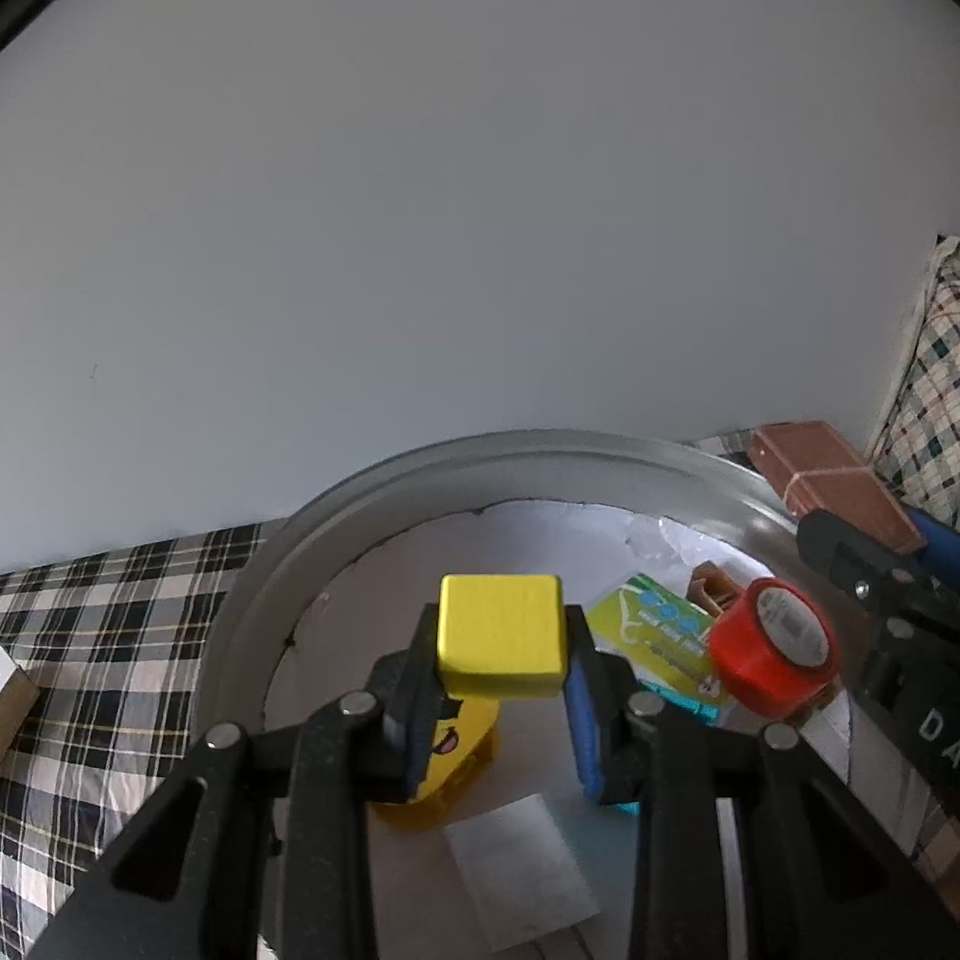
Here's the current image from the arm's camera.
Query: What would you say the width of the yellow block at 500,631 is? Measure in centimeters. Digits only.
Result: 2.8
Query: How far does the red tape roll lie from the point of view of this shot? Measure in centimeters. Digits only.
Result: 13.2
Query: Now find how far the yellow block at 500,631 is from the red tape roll at 771,648. Measure in centimeters. Digits only.
Result: 10.3
